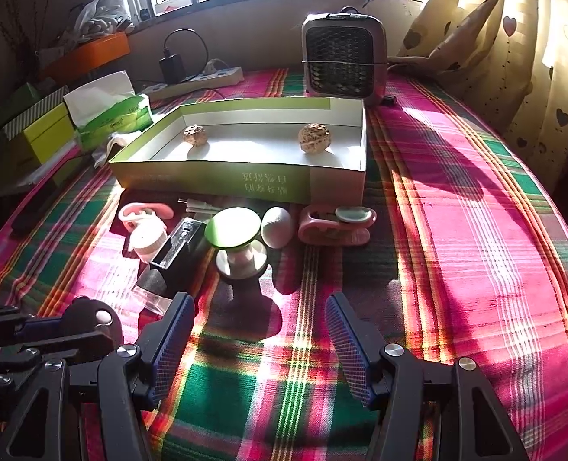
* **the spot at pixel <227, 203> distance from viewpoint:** 212 millimeters
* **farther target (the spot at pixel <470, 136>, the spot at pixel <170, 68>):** the spot at pixel <170, 68>
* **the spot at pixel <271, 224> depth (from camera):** 161 millimeters
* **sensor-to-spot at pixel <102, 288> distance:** 162 millimeters
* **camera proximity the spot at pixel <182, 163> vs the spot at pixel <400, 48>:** the spot at pixel <182, 163>
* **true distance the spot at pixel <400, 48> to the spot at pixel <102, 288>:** 674 millimeters
